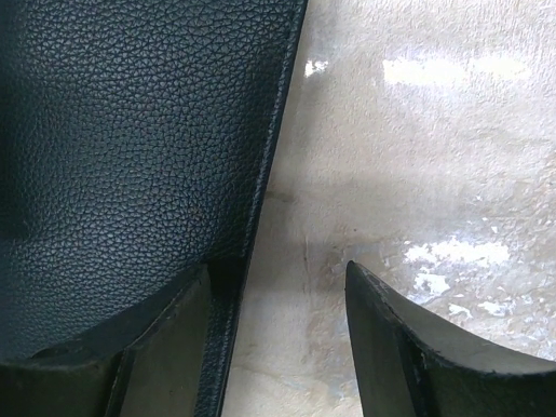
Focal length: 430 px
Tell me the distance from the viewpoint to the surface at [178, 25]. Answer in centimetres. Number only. 13.3
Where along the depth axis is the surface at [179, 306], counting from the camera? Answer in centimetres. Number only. 10.3
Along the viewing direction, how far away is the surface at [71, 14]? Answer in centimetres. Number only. 13.8
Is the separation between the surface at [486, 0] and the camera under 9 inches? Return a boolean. true
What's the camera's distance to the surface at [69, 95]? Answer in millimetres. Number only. 144
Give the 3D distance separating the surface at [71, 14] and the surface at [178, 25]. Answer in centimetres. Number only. 3.6
